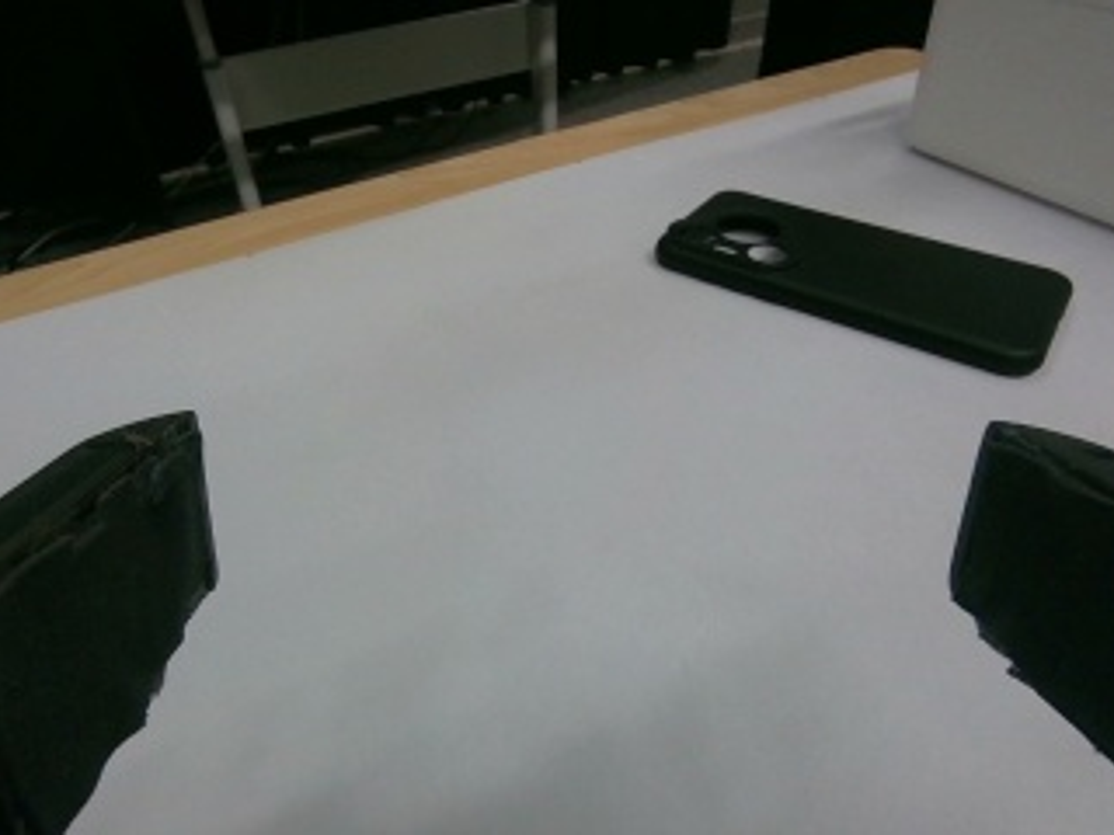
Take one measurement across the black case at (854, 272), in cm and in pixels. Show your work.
Real span ≈ 16.0 cm
Endpoints: (677, 222), (1052, 329)
Span in the image = √((1052 − 677)² + (329 − 222)²) = 390 px
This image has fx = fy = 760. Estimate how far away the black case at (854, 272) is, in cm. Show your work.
Depth = focal length × real span ÷ span in the image = 760 × 16.0 ÷ 390 = 31.2 cm
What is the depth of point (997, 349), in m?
0.283
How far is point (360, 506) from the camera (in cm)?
25.1
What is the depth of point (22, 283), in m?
0.407
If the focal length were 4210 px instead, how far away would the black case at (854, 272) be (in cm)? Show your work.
Depth = focal length × real span ÷ span in the image = 4210 × 16.0 ÷ 390 = 172.7 cm
